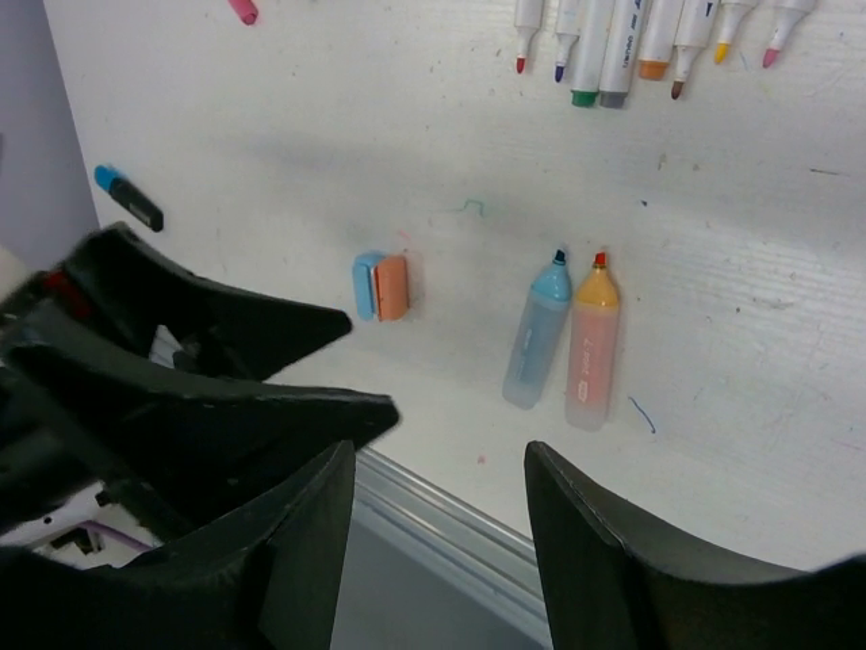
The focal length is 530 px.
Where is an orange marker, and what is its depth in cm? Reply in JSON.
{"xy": [593, 317], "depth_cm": 27.9}
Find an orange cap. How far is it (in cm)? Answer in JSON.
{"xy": [651, 71], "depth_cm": 22.7}
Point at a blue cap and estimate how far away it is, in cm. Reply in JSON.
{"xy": [106, 175], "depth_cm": 56.3}
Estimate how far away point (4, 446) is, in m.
0.180
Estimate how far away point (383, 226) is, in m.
0.363
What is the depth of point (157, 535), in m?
0.165
